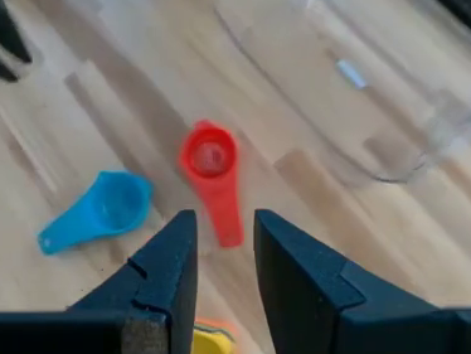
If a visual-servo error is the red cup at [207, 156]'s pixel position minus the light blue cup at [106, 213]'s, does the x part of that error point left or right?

Right

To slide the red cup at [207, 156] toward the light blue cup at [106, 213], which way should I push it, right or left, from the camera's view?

Left

